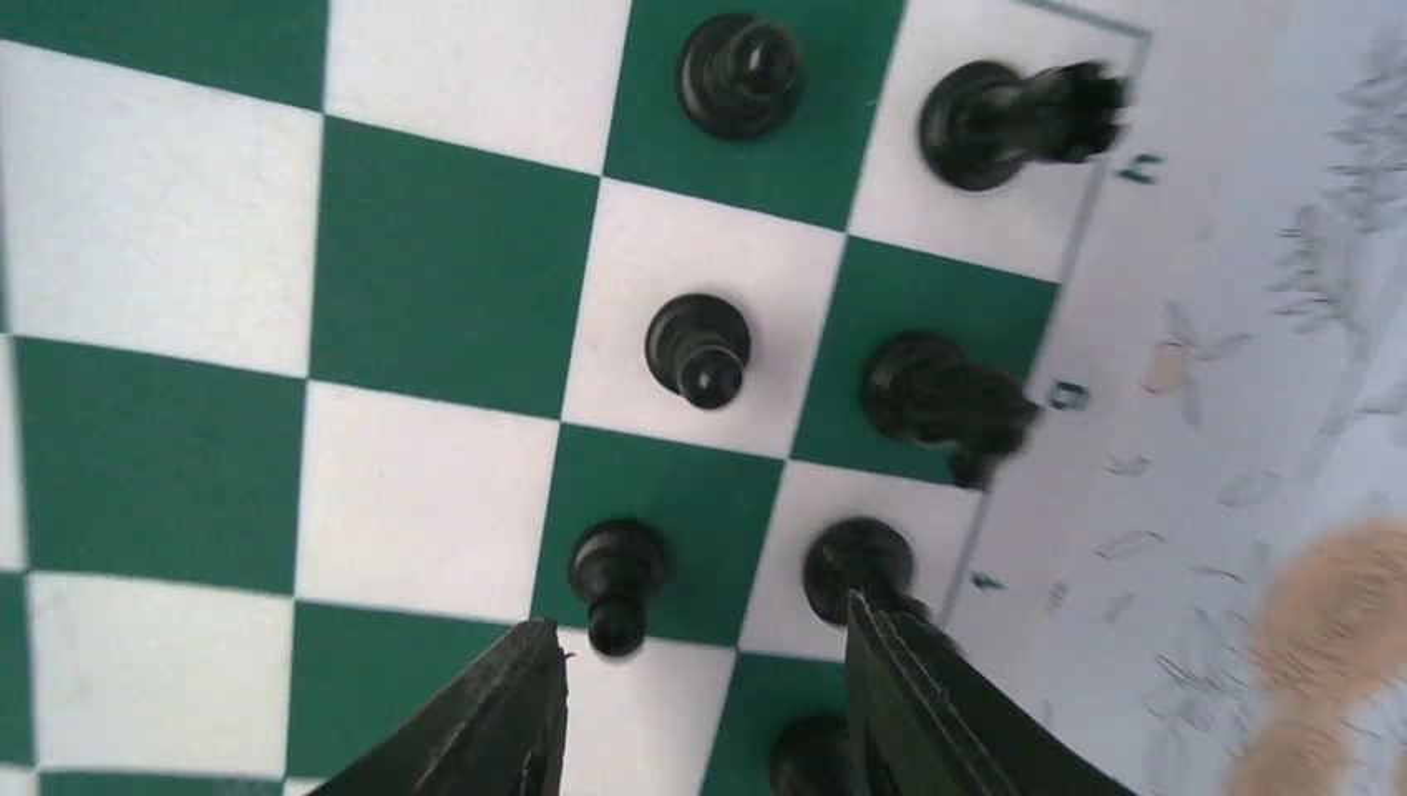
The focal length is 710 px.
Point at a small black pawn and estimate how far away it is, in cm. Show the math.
Pixel: (618, 571)
Endpoints: (618, 519), (618, 657)
Apparent span = 657 - 519 = 138 px
Real span ≈ 2.2 cm
Depth = focal length * real span / apparent span = 710 * 2.2 / 138 = 11.3 cm
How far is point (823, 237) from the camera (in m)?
0.107
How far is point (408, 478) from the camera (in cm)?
11.0
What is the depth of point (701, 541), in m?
0.120
